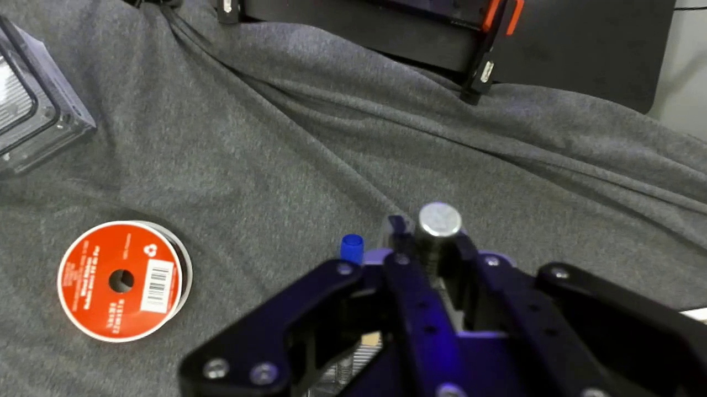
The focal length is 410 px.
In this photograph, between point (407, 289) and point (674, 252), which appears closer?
point (407, 289)

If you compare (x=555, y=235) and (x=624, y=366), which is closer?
(x=624, y=366)

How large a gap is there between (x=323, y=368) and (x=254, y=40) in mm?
304

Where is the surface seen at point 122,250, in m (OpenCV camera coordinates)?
(-0.196, 0.043, 0.345)

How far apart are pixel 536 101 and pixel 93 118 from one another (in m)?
0.414

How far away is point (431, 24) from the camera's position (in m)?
0.398

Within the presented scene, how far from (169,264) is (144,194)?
0.234 feet

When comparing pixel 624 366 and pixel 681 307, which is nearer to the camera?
pixel 624 366

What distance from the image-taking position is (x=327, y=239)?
0.387 metres

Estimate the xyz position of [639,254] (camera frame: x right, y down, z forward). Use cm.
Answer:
(29.8, 5.7, 42.1)

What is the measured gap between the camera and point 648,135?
16.40 inches

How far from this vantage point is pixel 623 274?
42.0cm

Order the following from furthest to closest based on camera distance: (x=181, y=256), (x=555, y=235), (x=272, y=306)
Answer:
(x=555, y=235) → (x=181, y=256) → (x=272, y=306)

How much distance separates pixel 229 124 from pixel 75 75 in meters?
0.140

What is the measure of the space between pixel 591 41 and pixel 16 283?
0.597 metres

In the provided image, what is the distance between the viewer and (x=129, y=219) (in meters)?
0.368

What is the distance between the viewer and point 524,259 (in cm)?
40.7

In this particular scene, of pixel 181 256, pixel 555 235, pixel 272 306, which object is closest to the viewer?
pixel 272 306

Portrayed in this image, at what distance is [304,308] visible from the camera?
0.101 metres

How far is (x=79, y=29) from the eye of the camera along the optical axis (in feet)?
1.180

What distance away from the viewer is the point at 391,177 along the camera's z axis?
393mm

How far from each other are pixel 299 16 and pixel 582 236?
35.4 centimetres

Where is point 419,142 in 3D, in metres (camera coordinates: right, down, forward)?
(0.062, -0.054, 0.381)
